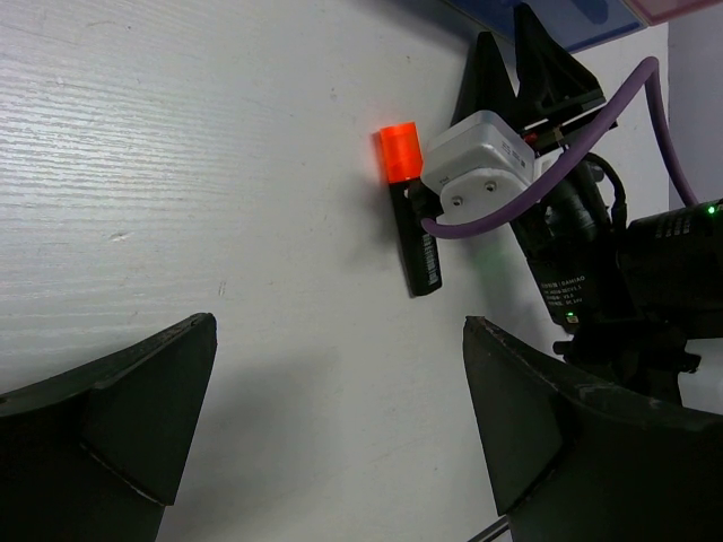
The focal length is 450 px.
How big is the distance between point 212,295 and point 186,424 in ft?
0.28

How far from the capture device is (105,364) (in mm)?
98

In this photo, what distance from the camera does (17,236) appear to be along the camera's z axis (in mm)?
157

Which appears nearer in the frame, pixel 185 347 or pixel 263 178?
pixel 185 347

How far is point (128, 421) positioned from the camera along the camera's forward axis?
0.09m

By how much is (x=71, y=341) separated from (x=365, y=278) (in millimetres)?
150

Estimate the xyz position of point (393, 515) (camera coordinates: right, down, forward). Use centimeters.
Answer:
(2.6, 15.3, 28.0)

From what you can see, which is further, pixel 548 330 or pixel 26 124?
pixel 548 330

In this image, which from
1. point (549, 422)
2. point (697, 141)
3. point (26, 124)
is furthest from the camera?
point (697, 141)

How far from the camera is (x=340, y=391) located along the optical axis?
0.25 metres

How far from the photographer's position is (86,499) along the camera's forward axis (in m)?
0.08

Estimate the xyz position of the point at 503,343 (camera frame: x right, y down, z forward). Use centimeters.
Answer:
(3.8, 1.8, 11.3)

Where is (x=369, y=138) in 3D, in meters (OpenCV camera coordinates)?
(0.010, -0.081, 0.261)

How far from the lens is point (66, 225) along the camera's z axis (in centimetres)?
16.6

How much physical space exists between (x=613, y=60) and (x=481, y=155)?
413 millimetres

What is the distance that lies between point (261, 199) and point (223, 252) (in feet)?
0.11

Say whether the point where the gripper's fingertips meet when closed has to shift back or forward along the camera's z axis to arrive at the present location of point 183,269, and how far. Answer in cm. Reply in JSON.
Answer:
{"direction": "forward", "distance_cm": 4.5}

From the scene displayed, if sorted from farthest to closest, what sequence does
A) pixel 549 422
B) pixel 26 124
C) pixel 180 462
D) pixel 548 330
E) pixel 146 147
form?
pixel 548 330 > pixel 146 147 > pixel 26 124 > pixel 180 462 > pixel 549 422

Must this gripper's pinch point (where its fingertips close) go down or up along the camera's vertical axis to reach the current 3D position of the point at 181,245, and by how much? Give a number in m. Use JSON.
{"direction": "up", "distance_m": 0.030}

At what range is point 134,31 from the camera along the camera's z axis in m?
0.18

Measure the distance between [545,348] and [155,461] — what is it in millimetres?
365

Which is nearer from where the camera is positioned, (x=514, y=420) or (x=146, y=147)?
(x=514, y=420)

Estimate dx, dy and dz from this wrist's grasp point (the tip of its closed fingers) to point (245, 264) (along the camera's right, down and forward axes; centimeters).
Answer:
(-4.6, -2.2, 6.4)

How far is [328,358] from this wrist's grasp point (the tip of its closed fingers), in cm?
10.1

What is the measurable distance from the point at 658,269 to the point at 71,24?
0.29 m

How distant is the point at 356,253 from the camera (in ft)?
0.84

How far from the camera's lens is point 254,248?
8.51 inches
